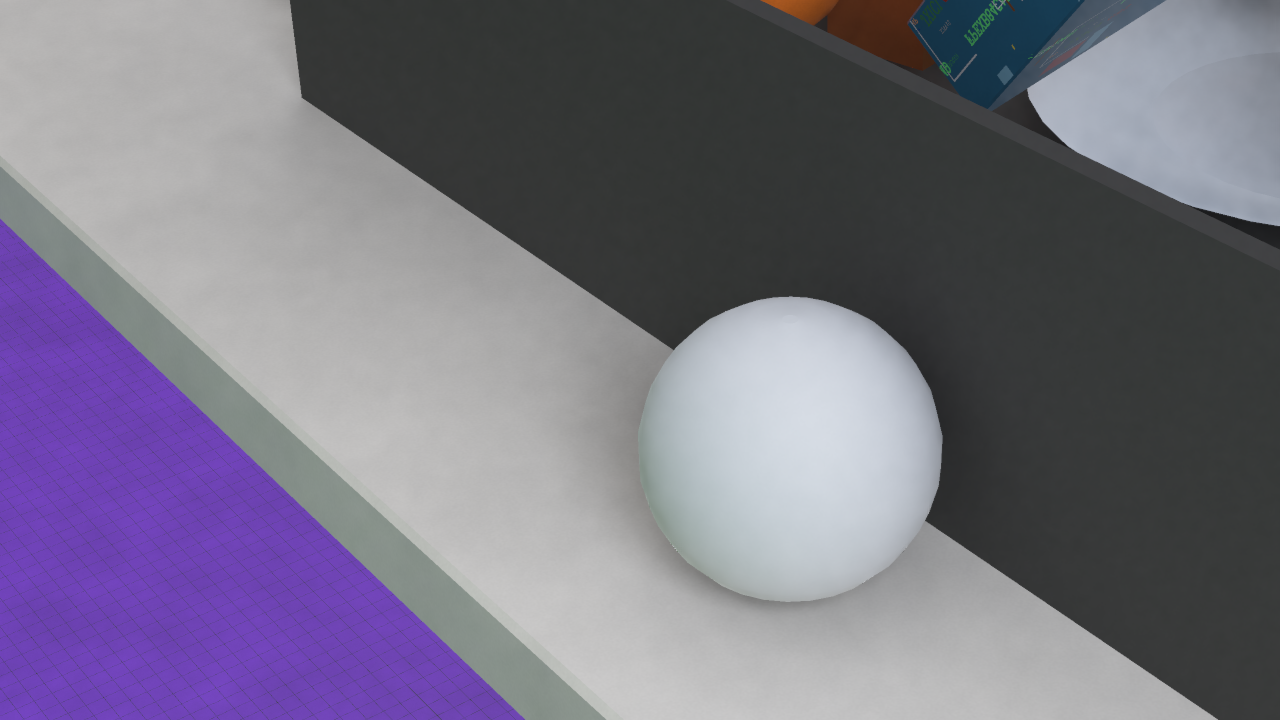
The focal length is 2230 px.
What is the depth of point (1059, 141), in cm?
75.9
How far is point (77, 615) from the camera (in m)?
1.575
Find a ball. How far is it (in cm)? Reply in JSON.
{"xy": [790, 449], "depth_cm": 51.2}
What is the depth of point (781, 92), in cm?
57.2
